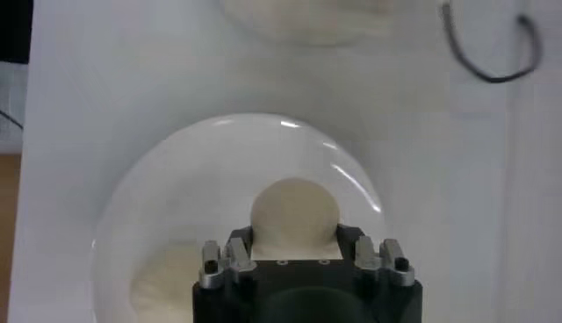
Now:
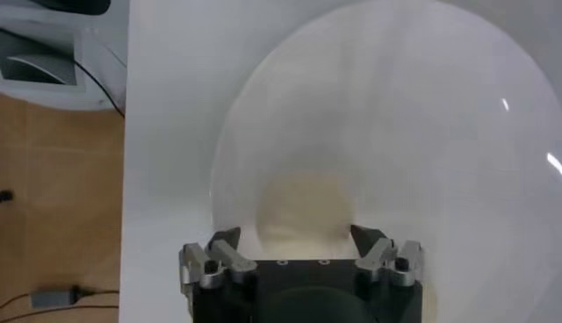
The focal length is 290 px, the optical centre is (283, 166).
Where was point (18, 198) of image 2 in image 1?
out of view
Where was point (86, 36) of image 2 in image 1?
[12, 84]
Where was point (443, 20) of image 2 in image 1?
[282, 128]
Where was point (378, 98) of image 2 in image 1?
[237, 185]
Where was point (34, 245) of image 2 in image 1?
out of view
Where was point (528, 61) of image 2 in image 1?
[347, 157]
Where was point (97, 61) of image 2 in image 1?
[24, 109]
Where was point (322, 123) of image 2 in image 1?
[191, 205]
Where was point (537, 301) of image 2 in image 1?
out of view
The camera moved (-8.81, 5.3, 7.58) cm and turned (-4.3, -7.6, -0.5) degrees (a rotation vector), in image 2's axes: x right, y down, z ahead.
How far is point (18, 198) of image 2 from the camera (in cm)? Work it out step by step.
In image 1: out of view, so can't triangulate
Depth by eye ≈ 98.6 cm
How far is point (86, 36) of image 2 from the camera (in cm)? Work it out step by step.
In image 1: (12, 84)
Lens distortion: small
Corrected for the turn = (12, 84) rotated by (4.3, 7.6, 0.5) degrees = (72, 68)
Disparity in y = 68 - 36 = 32 px
Pixels from centre = 68 - 166 = -98 px
Depth = (focal length * move down - pixels from centre * move ahead) / disparity = (290 * 5.3 - (-98) * 7.58) / 32 = (1537 - (-742.84)) / 32 = 2279.84 / 32 = 71.2 cm
